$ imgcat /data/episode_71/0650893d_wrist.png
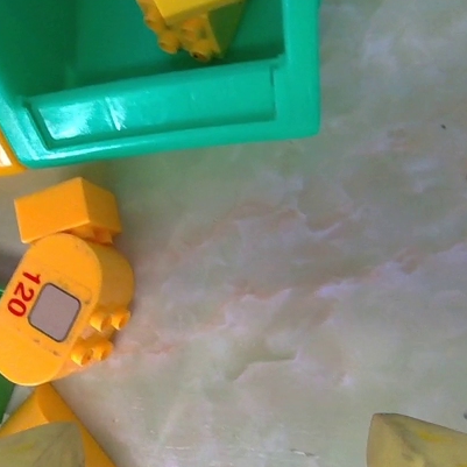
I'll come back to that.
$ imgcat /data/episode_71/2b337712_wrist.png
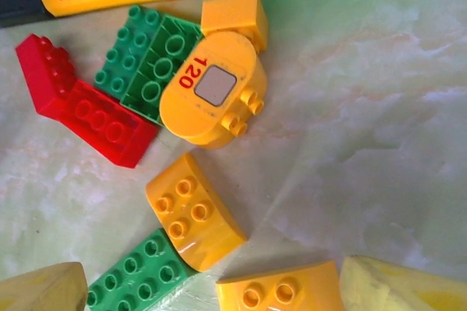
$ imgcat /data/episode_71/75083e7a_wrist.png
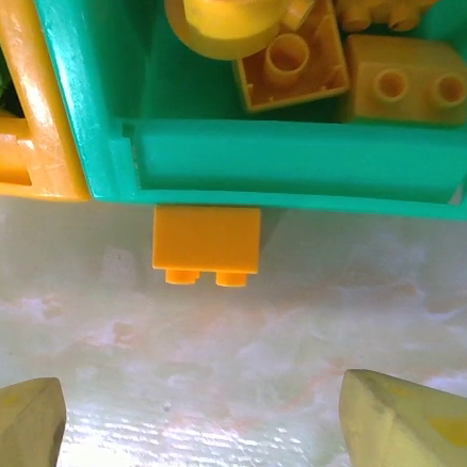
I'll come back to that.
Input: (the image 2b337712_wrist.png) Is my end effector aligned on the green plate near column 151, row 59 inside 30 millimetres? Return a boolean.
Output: false
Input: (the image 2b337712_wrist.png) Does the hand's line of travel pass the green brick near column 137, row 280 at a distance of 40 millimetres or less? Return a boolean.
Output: false
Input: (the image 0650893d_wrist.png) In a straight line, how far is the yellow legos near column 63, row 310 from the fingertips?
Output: My estimate: 105 millimetres.
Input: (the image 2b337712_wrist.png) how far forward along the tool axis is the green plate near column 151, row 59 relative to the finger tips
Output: Roughly 140 millimetres.
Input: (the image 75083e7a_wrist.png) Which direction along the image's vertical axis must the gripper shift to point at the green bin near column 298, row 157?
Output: Looks like up.
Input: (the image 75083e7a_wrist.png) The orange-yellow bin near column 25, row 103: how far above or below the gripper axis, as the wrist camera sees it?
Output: About 58 millimetres up.
